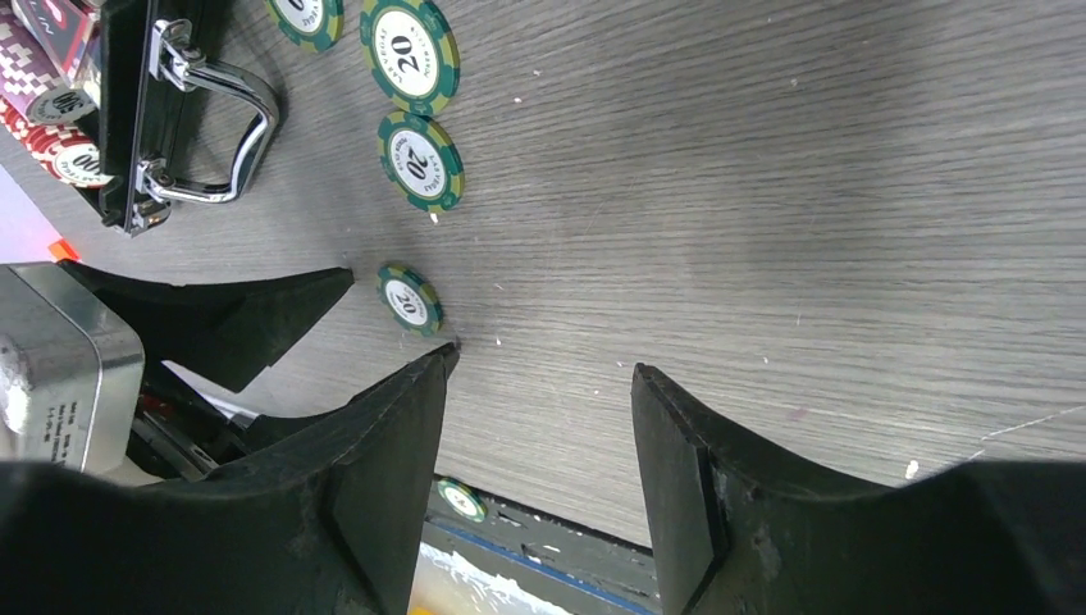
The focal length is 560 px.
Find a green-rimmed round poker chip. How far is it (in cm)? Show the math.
Location: (457, 496)
Endpoints: (443, 480), (484, 520)
Size in pixels = sqrt((484 - 443)^2 + (520 - 480)^2) = 57 px
Physical size: about 4.0 cm
Depth = focal length * physical size / size in pixels = 560 * 4.0 / 57 = 39.3 cm
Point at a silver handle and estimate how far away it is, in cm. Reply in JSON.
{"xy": [178, 64], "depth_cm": 20.0}
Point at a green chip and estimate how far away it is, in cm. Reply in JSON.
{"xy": [413, 57], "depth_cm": 17.7}
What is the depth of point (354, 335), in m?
0.33
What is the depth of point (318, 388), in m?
0.41
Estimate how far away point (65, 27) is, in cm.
21.8
